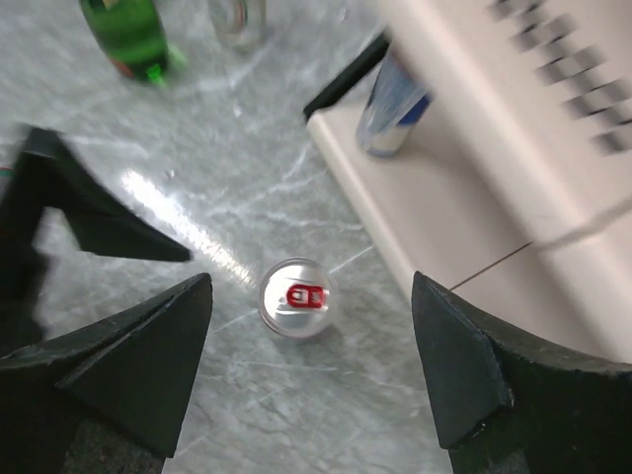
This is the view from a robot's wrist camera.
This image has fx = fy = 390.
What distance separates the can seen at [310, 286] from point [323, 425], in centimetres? 16.9 cm
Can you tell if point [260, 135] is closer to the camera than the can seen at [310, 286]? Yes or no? no
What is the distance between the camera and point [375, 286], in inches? 15.5 in
